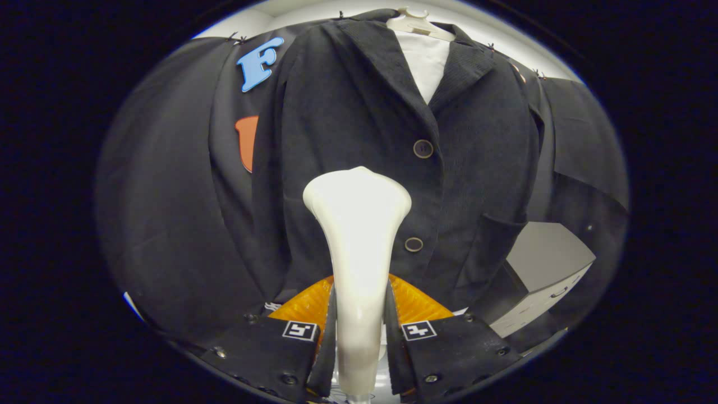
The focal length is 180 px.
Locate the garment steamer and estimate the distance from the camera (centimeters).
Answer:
(357, 264), 11.5 centimeters

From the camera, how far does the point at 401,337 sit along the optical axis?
6.1 centimetres

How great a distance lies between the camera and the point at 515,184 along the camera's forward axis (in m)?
0.185

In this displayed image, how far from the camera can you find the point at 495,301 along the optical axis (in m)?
0.268

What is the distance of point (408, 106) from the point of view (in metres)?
0.155

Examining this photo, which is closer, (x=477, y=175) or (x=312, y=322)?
(x=312, y=322)

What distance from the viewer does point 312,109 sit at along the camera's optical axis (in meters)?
0.174

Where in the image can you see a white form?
[424,64]

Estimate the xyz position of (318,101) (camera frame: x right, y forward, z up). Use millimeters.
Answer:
(-51, 170, 141)

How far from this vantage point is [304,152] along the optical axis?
0.192 meters

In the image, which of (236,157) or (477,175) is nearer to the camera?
(477,175)

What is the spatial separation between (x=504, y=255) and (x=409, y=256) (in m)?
0.170

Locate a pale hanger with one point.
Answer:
(418,22)

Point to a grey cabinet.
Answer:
(547, 269)

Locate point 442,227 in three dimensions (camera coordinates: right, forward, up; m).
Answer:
(0.092, 0.200, -0.024)

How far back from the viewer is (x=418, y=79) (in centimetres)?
14.9

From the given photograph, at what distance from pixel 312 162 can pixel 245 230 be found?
0.814m

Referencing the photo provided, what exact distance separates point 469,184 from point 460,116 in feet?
0.300

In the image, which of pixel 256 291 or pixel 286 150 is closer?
pixel 286 150

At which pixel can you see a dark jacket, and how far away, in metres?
(359,140), 0.183 metres

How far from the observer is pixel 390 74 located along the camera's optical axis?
140mm

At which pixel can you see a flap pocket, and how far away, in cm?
(493, 252), 21.7 cm

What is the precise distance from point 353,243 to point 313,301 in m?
0.051
